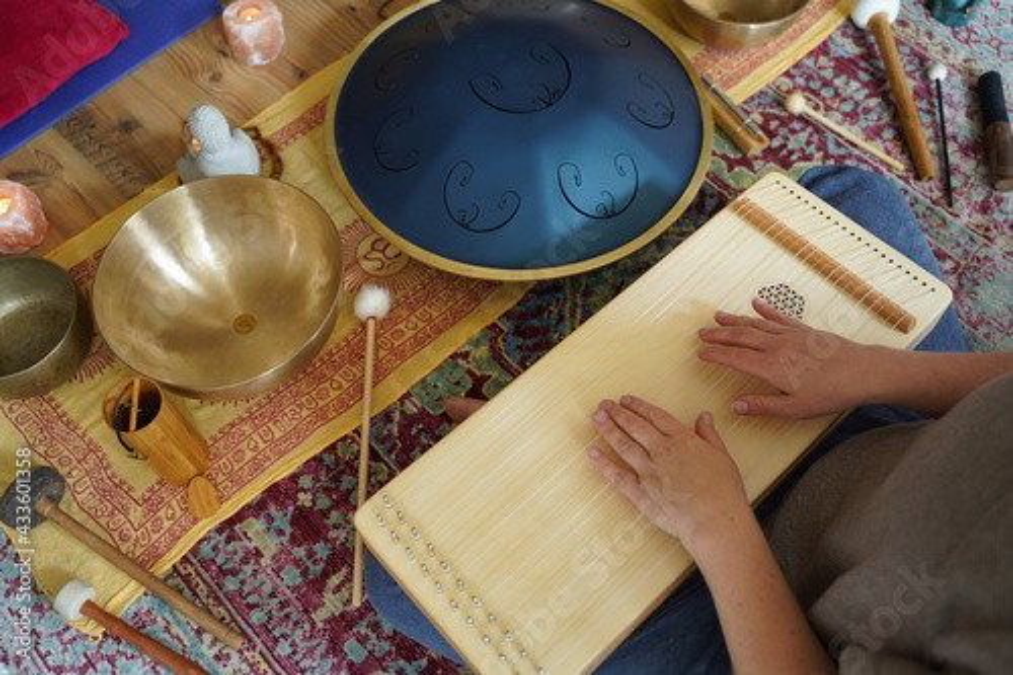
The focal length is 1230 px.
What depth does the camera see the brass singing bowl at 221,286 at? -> 1.4 m
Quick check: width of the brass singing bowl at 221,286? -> 0.3 m
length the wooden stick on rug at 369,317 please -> 0.4 m
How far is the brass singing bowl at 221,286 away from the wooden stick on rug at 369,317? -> 0.2 m
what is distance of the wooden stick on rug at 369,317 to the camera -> 1.4 m
